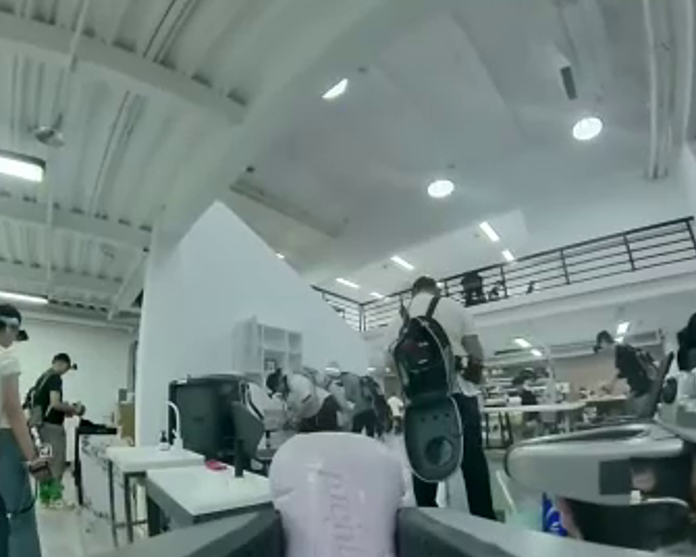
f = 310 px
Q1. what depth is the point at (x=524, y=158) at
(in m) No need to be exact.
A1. Around 5.92 m

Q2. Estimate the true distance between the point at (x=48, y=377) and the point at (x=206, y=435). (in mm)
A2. Around 2089 mm

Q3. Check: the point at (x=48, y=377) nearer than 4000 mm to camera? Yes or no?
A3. Yes

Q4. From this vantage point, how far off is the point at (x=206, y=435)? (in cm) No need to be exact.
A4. Around 195 cm

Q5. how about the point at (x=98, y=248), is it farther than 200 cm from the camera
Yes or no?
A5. Yes

